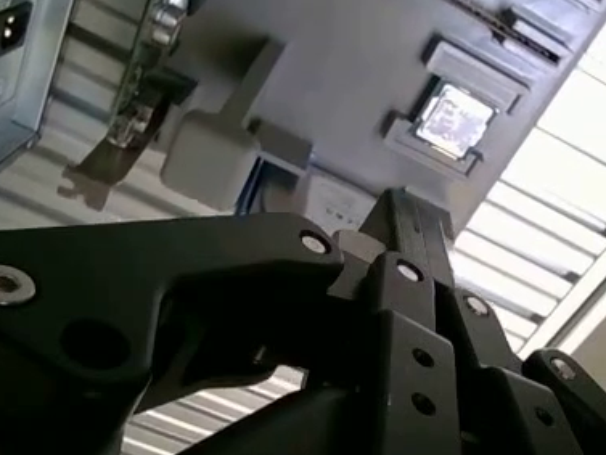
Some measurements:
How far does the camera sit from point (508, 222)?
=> 39.0 centimeters
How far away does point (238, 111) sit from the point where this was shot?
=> 25.2 centimeters
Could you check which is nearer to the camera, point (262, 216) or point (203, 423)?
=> point (262, 216)
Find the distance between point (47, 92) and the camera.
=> 37.1 centimeters
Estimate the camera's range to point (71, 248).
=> 8.4 centimeters
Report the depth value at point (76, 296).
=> 7.7 centimeters
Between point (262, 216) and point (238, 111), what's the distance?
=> 14.7 centimeters
